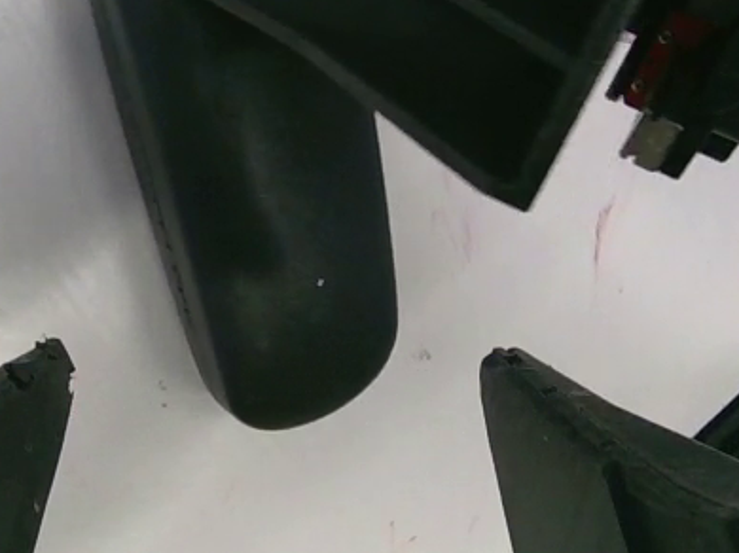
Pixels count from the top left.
Along the camera's viewing axis, the surface at (x=559, y=303) is 32.0 cm out.
Along the camera's viewing axis, the surface at (x=609, y=379) is 35.6 cm out.
Along the camera's viewing axis, the surface at (x=35, y=281) is 19.3 cm out.
Along the camera's viewing axis, the surface at (x=518, y=499) is 13.0 cm out.
Along the camera's viewing axis, the surface at (x=213, y=254) is 18.3 cm out.
Along the camera's viewing axis, the surface at (x=465, y=21) is 11.5 cm out.
The distance between the camera and the surface at (x=163, y=500) comes out to 23.5 cm.
